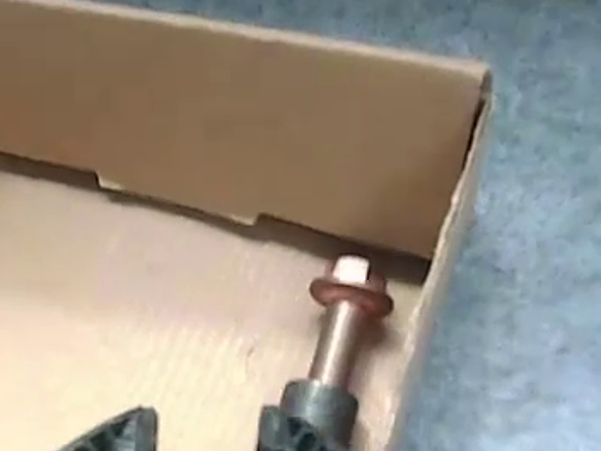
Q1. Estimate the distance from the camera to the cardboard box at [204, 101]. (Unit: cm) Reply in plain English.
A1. Depth: 19.6 cm.

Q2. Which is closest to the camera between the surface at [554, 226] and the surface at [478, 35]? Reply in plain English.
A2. The surface at [554, 226] is closest.

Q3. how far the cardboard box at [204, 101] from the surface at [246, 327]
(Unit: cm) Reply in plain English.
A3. It comes to 5.9 cm.

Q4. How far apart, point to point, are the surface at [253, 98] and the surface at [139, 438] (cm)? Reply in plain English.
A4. Estimated: 10.7 cm.

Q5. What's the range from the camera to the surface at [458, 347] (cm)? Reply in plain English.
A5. Looks like 19.3 cm.

